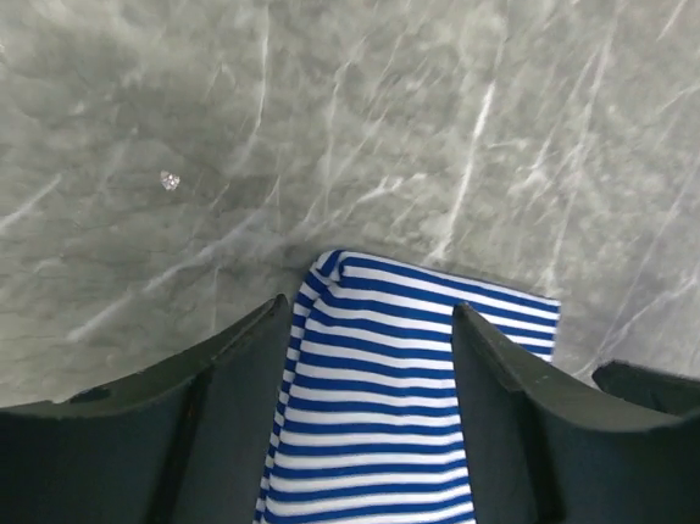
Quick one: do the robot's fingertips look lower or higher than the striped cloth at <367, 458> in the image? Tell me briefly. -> The robot's fingertips are higher in the image.
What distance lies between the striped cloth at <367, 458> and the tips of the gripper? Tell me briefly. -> The distance from the fingertips to the striped cloth at <367, 458> is 14.7 cm.
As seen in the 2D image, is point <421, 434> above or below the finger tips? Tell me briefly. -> In the 2D image, point <421, 434> is below the finger tips.
